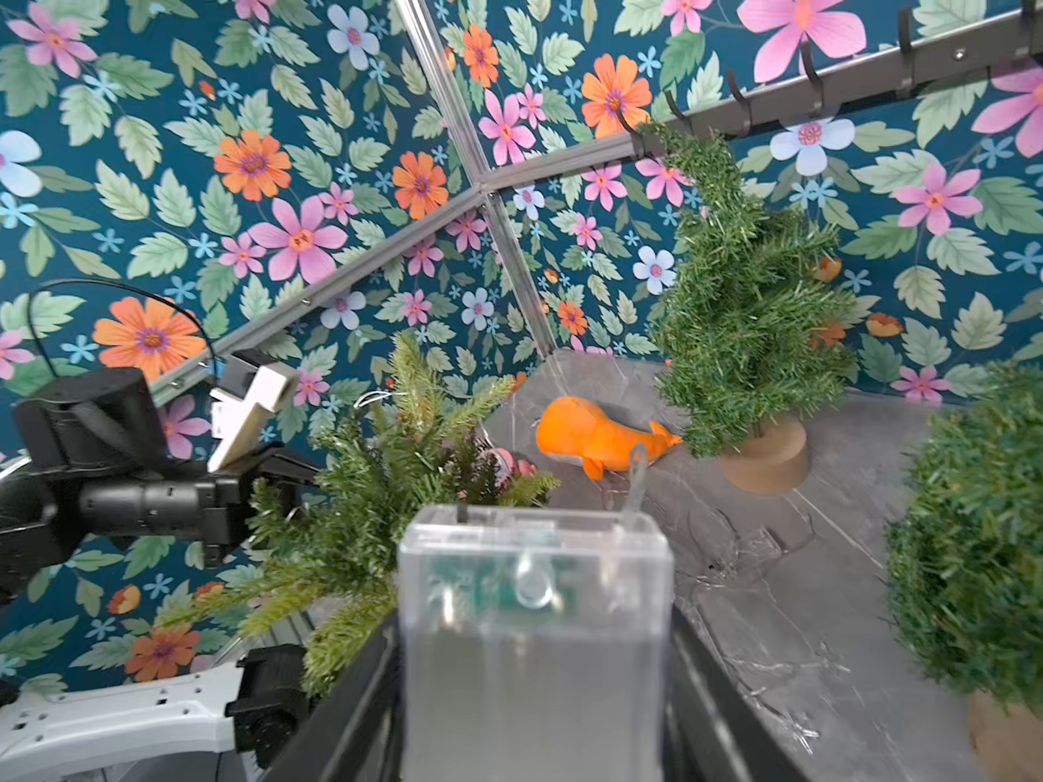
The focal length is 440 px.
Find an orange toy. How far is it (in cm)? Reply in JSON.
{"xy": [583, 438], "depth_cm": 67.7}
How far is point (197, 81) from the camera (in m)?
0.62
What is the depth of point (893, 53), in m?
0.42
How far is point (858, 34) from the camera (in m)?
0.44
